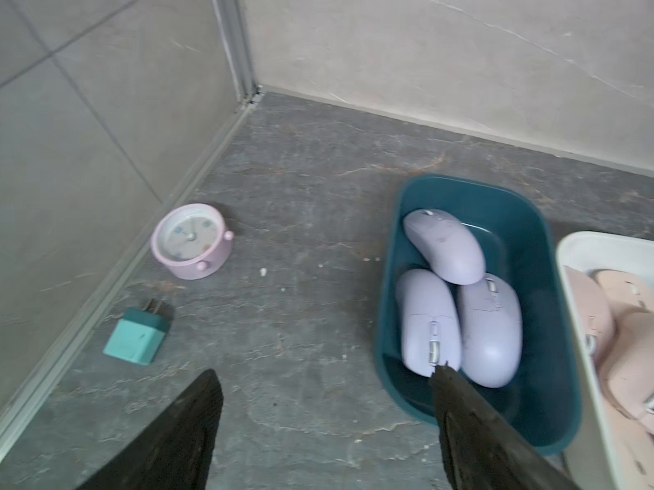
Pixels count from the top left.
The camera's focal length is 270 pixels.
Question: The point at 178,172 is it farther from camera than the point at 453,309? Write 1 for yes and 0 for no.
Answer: 1

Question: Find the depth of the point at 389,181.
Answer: 416 millimeters

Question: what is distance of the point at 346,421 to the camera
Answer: 271 millimeters

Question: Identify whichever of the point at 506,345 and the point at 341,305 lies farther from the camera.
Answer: The point at 341,305

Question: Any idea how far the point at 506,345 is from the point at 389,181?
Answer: 247 millimeters

